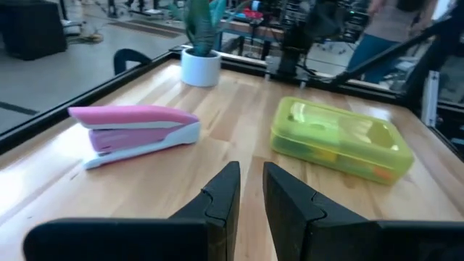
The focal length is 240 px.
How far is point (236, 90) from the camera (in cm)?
60.0
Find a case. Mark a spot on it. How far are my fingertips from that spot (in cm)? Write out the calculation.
Where the fingertips would meet: pixel (255, 173), depth ≈ 11.0 cm
Case: pixel (337, 138), depth ≈ 35.8 cm
Forward = object depth − fingertip depth = 35.8 − 11.0 = 24.8 cm
Right of the fingertips ≈ 14.9 cm
Down from the fingertips ≈ -1.1 cm
Straight-line distance = √(forward² + right² + down²) = √(24.8² + 14.9² + (-1.1)²) = 29.0 cm
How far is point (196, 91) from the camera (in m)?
0.557
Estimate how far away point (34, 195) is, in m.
0.259
